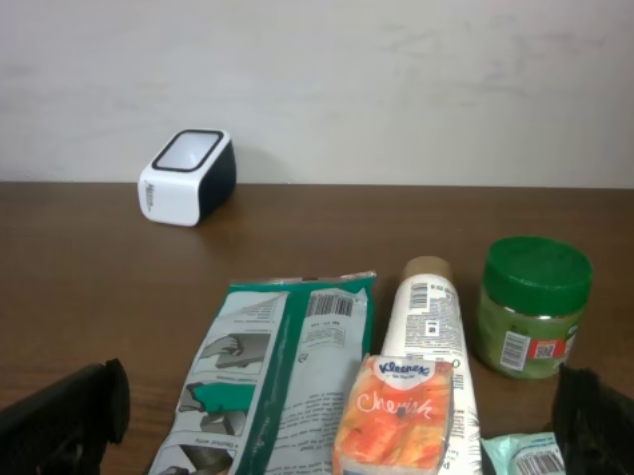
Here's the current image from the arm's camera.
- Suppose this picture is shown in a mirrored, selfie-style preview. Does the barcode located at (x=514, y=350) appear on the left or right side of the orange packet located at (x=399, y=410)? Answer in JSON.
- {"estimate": "left"}
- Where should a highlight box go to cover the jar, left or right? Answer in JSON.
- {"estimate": "right"}
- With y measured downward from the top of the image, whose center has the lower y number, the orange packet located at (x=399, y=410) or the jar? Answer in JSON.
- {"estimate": "the jar"}
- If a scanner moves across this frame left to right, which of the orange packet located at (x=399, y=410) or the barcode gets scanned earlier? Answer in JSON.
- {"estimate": "the orange packet"}
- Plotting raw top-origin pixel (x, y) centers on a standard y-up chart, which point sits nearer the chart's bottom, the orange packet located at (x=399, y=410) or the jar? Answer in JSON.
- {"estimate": "the jar"}
